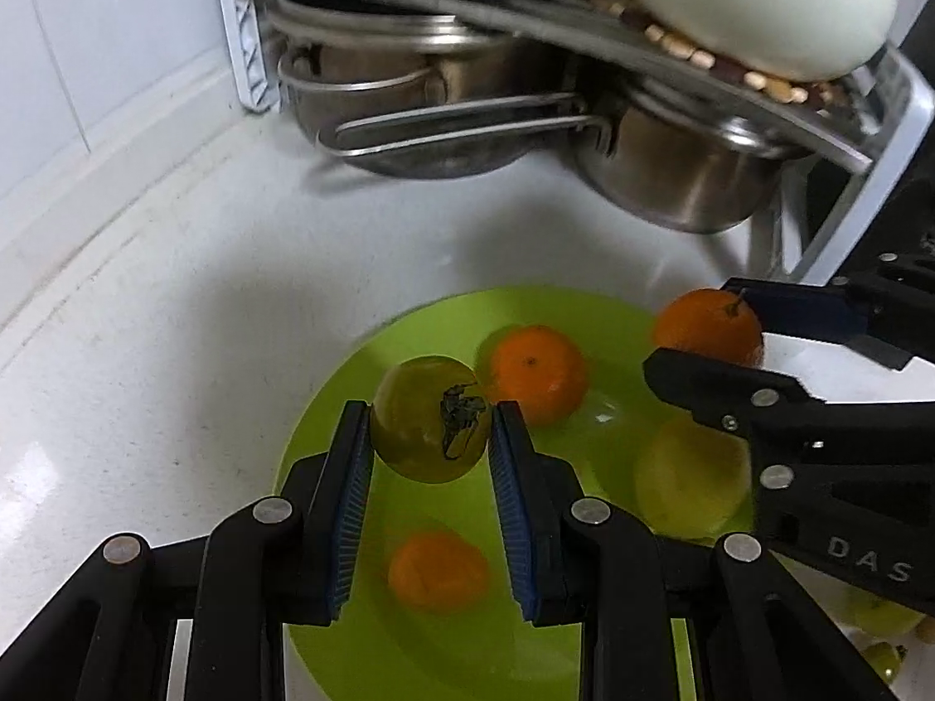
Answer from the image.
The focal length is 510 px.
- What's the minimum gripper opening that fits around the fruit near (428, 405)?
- ~2.6 cm
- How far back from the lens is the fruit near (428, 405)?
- ~10.6 cm
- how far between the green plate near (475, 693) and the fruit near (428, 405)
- ~12.8 cm
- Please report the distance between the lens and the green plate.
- ~14.0 cm
